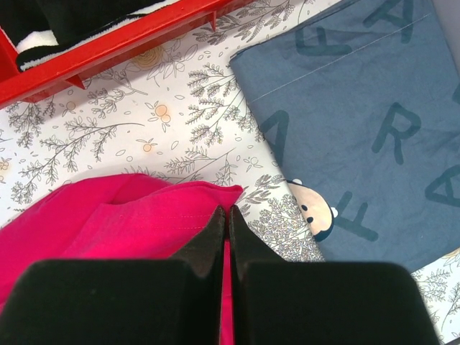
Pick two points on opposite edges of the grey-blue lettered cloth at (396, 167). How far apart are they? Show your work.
Real size ≈ 29.3 cm
Opposite edges: (320, 14), (440, 255)
Size in the image = √((440 - 320)² + (255 - 14)²) = 269 px
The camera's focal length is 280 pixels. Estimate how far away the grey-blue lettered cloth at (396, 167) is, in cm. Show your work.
Depth = focal length · real size / size in the image = 280 · 29.3 / 269 = 30.5 cm
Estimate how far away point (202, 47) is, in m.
0.296
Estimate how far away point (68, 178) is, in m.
0.301
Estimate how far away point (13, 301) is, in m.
0.032
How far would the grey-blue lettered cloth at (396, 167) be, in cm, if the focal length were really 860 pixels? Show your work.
Depth = focal length · real size / size in the image = 860 · 29.3 / 269 = 93.7 cm
